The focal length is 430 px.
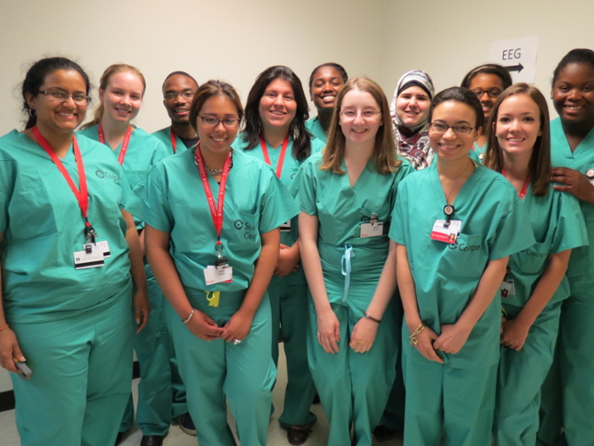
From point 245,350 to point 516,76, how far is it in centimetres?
219

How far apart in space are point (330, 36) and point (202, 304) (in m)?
2.51

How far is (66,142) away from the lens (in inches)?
64.3

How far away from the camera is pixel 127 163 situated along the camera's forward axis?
2.18 meters

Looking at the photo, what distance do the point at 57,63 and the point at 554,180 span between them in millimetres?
1910

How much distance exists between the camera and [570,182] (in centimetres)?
167

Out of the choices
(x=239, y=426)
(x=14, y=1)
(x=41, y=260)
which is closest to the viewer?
(x=41, y=260)

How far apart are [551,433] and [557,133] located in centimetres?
145

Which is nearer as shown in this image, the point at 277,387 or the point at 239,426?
the point at 239,426

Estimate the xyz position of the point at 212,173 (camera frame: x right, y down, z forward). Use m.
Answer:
(-0.34, -0.20, 1.73)

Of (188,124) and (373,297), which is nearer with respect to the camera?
(373,297)

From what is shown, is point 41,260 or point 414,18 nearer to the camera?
point 41,260

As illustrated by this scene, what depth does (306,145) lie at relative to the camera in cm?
223

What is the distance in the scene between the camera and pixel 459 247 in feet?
5.04

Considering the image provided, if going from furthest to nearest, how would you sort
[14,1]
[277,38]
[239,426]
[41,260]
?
[277,38]
[14,1]
[239,426]
[41,260]

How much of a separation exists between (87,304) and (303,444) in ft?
4.37

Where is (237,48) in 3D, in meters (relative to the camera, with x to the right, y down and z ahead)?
(-0.42, -1.22, 3.01)

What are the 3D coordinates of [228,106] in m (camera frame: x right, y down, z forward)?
(-0.26, -0.44, 1.63)

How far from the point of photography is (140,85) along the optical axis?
219cm

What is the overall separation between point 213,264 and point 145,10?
1884mm

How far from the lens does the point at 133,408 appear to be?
2503mm

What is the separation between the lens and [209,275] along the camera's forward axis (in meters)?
1.66

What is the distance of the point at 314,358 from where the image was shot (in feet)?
6.44
